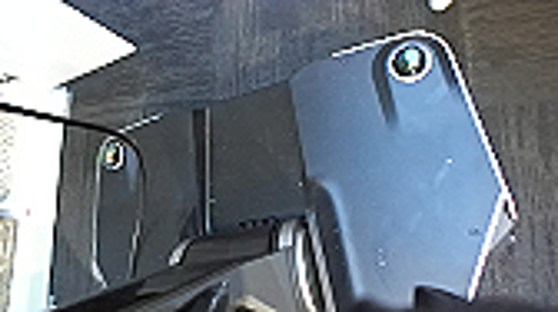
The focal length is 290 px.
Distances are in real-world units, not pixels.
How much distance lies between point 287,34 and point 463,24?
412 mm

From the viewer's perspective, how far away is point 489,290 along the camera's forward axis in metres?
0.559

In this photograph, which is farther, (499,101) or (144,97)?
(144,97)

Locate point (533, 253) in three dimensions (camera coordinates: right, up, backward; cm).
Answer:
(49.5, -18.0, -54.3)

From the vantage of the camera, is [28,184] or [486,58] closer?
[486,58]

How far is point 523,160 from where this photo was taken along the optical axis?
0.572 m

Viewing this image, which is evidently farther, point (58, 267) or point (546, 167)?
point (58, 267)

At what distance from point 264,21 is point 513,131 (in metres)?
0.648

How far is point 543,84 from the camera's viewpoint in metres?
0.584

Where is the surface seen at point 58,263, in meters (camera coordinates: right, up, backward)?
(-0.677, -0.335, -0.916)

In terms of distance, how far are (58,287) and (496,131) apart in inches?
49.77

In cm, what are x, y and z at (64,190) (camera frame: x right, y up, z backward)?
(-67.4, -10.6, -94.2)

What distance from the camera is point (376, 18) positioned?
2.332 feet

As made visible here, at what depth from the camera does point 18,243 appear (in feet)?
2.782

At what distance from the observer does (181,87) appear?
863 millimetres

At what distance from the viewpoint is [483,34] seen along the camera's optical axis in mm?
632

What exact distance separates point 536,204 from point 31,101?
133.9 cm

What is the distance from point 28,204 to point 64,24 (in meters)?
0.558

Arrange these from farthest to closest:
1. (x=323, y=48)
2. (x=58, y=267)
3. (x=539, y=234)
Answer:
(x=58, y=267), (x=323, y=48), (x=539, y=234)

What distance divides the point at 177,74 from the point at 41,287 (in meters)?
0.778

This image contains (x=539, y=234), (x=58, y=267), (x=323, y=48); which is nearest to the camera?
(x=539, y=234)

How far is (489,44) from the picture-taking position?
2.051 feet

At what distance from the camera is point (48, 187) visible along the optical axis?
92.7cm
